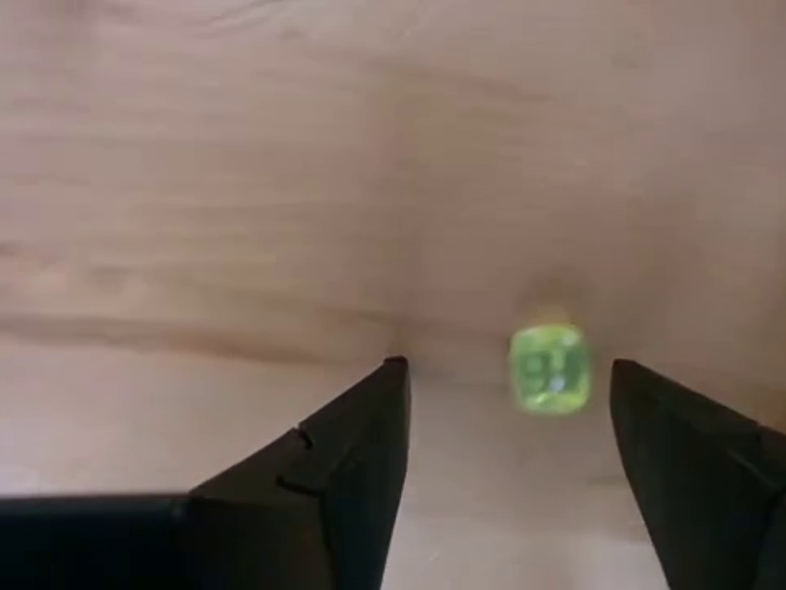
- gripper opening for the tiny green die: 0.016 metres
- viewer distance to the tiny green die: 0.106 metres
